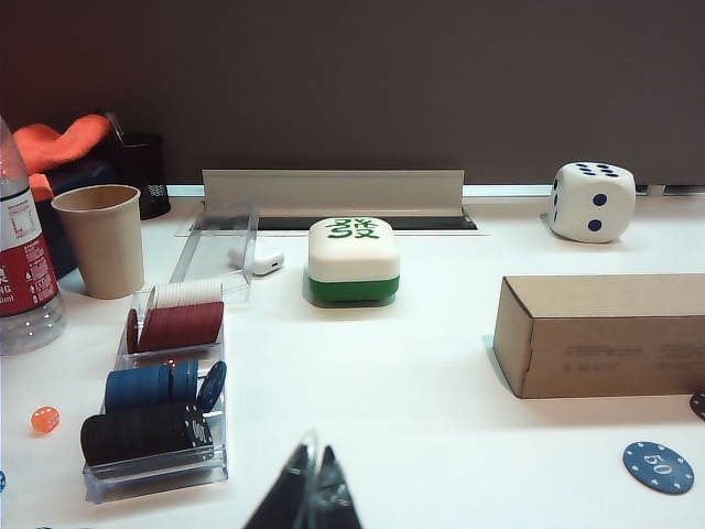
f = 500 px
Operator: Could you work out the distance between the surface at x=407, y=60 and the surface at x=74, y=95? Report lengths in millimetres. No need to be exact.
Robot: ~454 mm.
Operator: Depth reading at the surface at x=134, y=110? Report lengths in millimetres. No need to be exact.
Robot: ~696 mm.
Operator: In this picture, how far from the camera is the surface at x=380, y=304? Report lengths in millimetres. No need to be exact.
Robot: ~480 mm.
Operator: Can you tell how far the surface at x=365, y=252 is from the camera? Report lengths in millimetres. No need to be exact.
Robot: ~454 mm.
Operator: Could you check if the surface at x=407, y=60 is closer to the camera than 290 mm? (yes/no)
Robot: No.
